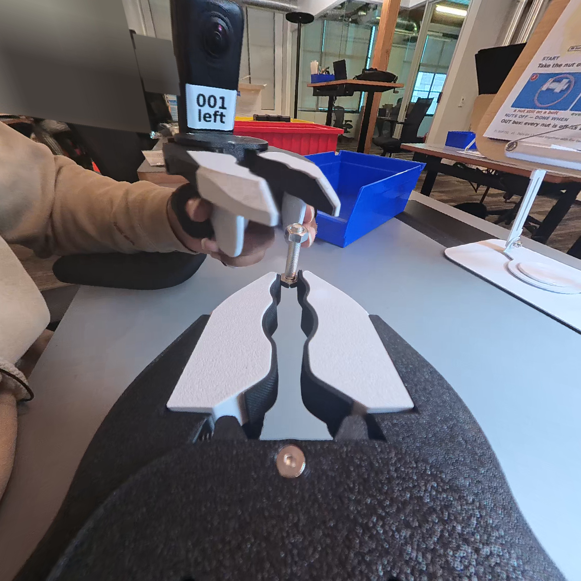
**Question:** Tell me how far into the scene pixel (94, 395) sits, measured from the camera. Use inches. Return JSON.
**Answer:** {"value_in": 7.7}

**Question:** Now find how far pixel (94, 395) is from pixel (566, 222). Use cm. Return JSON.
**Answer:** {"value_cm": 418.2}

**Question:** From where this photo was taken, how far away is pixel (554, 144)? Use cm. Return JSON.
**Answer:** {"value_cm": 28.7}

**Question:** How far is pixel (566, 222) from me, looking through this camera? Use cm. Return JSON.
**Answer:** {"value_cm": 271.7}

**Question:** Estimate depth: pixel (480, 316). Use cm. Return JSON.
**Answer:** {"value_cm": 29.0}

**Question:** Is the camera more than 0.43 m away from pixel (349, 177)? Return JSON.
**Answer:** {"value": true}

